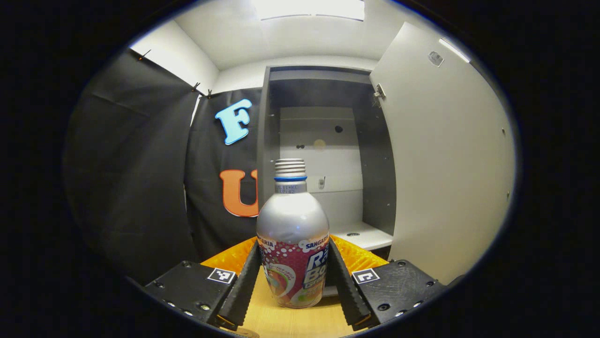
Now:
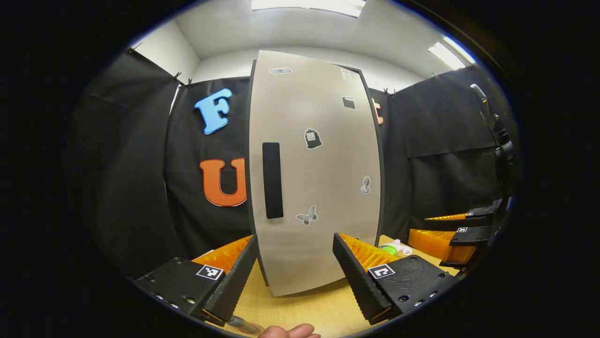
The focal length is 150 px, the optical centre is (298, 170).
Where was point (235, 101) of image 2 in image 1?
[254, 112]
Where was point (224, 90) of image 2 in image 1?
[244, 100]
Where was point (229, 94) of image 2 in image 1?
[249, 104]
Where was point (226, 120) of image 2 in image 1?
[246, 131]
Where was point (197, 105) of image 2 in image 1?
[217, 115]
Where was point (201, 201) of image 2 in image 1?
[220, 210]
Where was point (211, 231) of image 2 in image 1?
[229, 240]
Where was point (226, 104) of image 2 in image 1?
[246, 115]
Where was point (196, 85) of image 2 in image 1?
[216, 95]
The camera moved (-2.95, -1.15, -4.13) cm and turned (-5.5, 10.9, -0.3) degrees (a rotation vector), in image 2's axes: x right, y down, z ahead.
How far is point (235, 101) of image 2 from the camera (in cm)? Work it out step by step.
In image 1: (254, 112)
Lens distortion: too large to triangulate
Depth ≈ 82.0 cm
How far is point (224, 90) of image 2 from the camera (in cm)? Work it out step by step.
In image 1: (244, 100)
Lens distortion: too large to triangulate
Depth ≈ 80.4 cm
